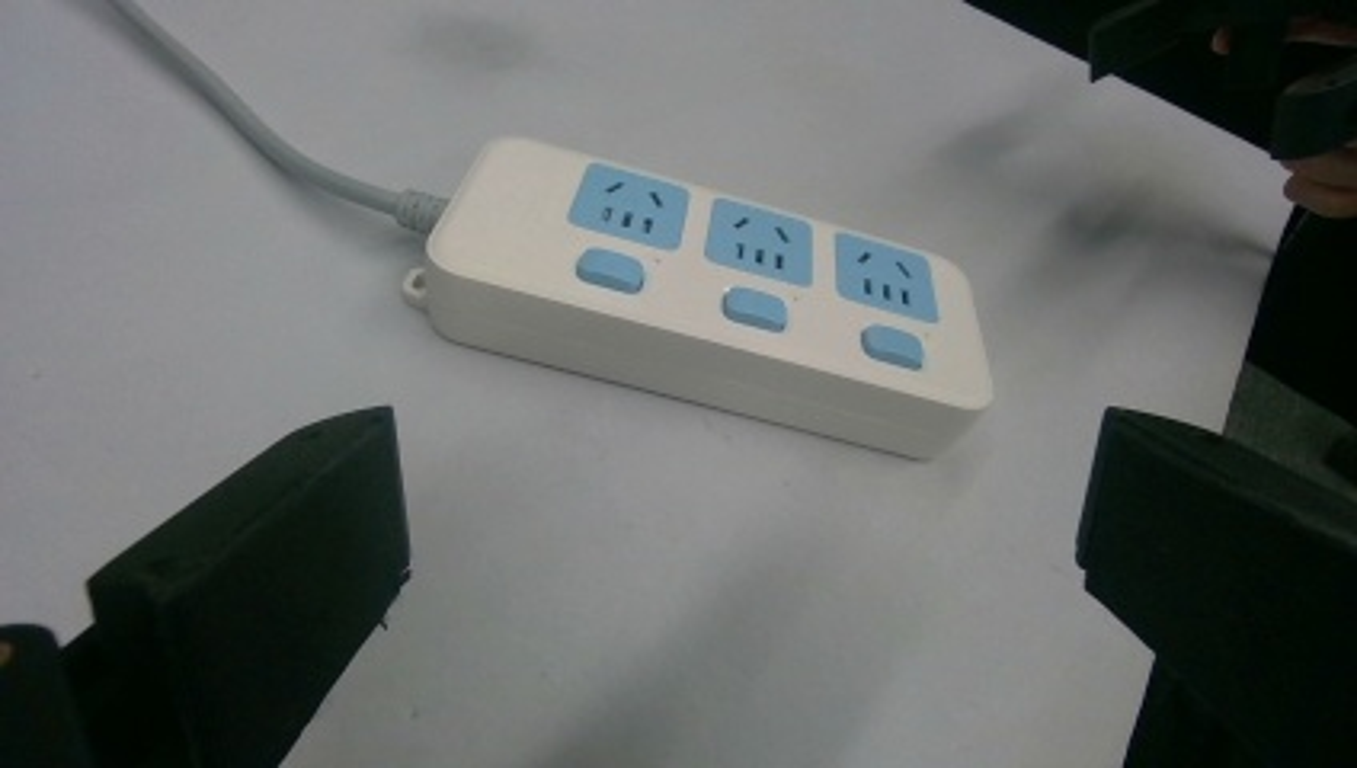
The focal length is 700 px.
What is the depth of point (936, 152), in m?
0.354
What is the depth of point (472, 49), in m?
0.314
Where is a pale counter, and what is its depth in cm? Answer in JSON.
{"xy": [673, 609], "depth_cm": 16.9}
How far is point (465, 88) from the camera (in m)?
0.294
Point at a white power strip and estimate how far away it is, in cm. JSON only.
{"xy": [705, 289], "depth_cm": 19.9}
